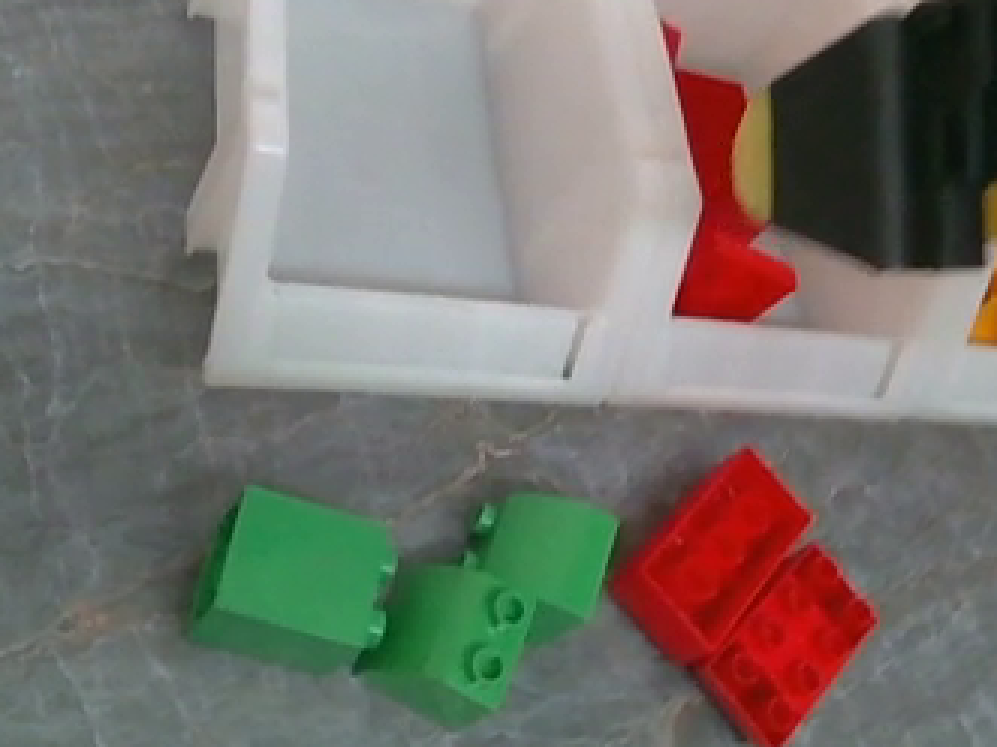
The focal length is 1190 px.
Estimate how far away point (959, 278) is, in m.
0.386
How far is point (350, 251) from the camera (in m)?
0.376
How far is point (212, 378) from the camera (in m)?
0.323
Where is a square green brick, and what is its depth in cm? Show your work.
Pixel: (546, 546)
Edges: (470, 551), (604, 585)
Apparent size = √((604 - 470)² + (585 - 551)²) = 138 px
Physical size ≈ 3.9 cm
Depth = focal length · physical size / apparent size = 1190 · 3.9 / 138 = 33.6 cm
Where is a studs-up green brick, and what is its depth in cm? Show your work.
Pixel: (299, 573)
Edges: (209, 559), (378, 603)
Apparent size = √((378 - 209)² + (603 - 559)²) = 175 px
Physical size ≈ 4.2 cm
Depth = focal length · physical size / apparent size = 1190 · 4.2 / 175 = 28.6 cm
